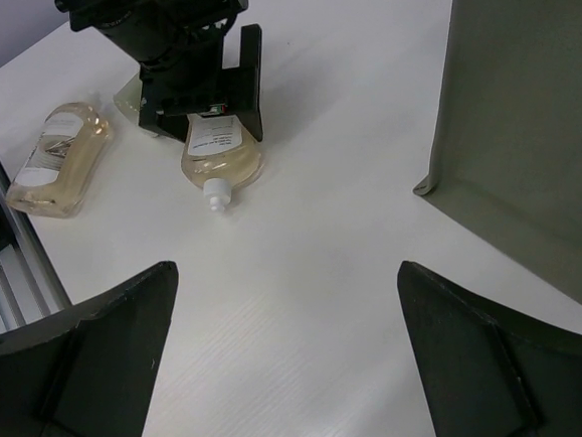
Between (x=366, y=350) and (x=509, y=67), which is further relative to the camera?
(x=366, y=350)

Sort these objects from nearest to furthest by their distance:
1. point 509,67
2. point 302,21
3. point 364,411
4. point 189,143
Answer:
1. point 509,67
2. point 364,411
3. point 189,143
4. point 302,21

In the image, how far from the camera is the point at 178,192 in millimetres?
483

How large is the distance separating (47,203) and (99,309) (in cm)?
46.0

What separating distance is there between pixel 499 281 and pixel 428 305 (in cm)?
28.1

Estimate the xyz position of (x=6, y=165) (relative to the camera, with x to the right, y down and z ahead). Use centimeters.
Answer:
(-42.3, -7.8, 57.8)

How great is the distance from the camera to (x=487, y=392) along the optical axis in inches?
3.32

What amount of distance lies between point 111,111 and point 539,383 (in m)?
0.63

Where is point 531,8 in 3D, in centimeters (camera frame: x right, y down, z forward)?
(11.8, -10.3, 19.1)

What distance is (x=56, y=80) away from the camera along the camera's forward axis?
0.65 metres

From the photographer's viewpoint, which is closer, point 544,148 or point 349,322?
point 544,148

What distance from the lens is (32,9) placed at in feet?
2.33

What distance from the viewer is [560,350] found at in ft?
0.22

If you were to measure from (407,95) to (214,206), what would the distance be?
26.6 cm

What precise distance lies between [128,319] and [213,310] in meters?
0.31

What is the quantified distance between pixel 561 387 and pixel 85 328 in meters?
0.09

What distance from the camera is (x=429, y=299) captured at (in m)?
0.12

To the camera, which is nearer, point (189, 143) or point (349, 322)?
point (349, 322)

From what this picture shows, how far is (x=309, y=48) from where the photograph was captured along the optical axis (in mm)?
547

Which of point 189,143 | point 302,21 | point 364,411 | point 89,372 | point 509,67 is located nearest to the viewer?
point 89,372

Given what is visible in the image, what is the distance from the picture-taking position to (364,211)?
417 millimetres

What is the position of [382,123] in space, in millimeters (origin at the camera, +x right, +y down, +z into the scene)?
(108, -112, 463)

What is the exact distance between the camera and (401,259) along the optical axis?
0.39 meters
